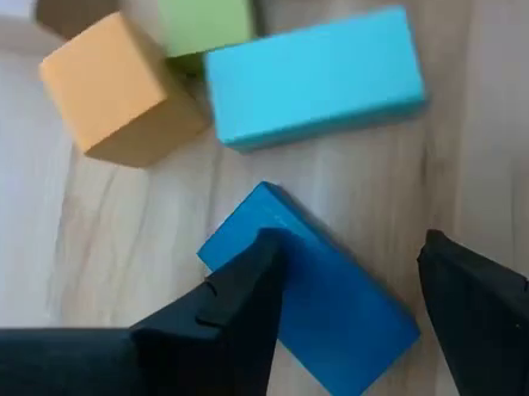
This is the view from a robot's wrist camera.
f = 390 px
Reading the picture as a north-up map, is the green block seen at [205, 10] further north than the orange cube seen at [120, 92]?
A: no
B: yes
B: yes
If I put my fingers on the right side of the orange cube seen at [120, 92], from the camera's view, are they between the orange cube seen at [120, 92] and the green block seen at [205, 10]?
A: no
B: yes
B: yes
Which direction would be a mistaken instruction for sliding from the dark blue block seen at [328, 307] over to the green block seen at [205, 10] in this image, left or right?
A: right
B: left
A: right
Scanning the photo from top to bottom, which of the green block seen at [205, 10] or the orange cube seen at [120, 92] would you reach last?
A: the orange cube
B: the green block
A: the orange cube
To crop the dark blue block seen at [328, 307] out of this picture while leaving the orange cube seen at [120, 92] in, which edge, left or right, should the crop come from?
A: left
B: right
B: right
